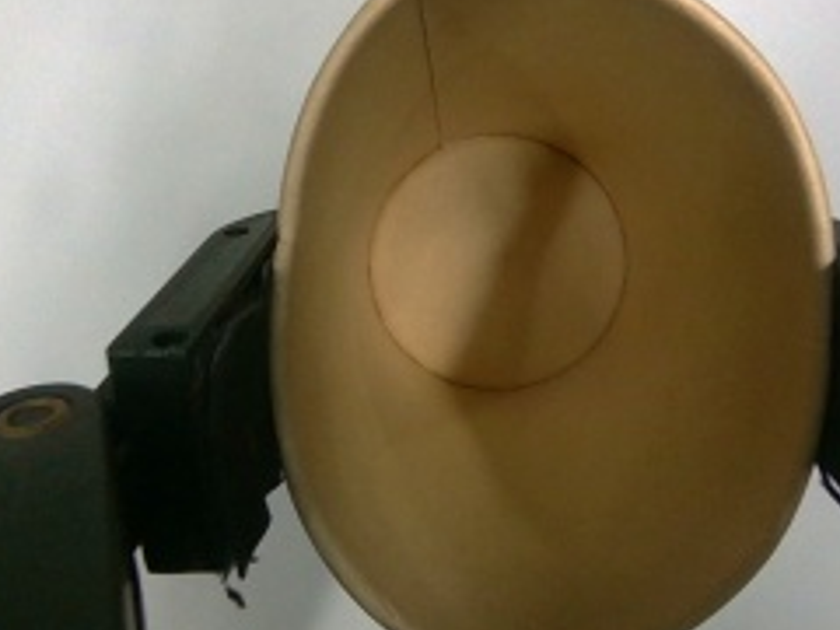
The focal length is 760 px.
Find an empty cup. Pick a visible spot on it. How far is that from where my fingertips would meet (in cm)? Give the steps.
Where the fingertips would meet: at (534, 288), depth ≈ 11.4 cm
Empty cup: at (498, 267), depth ≈ 16.0 cm
Ahead = object depth − fingertip depth = 16.0 − 11.4 = 4.6 cm
Right of the fingertips ≈ -0.3 cm
Down from the fingertips ≈ -0.1 cm
Total distance = √(ahead² + right² + down²) = √(4.6² + (-0.3)² + (-0.1)²) = 4.6 cm
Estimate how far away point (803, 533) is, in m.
0.239
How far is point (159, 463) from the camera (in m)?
0.068
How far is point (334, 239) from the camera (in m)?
0.104
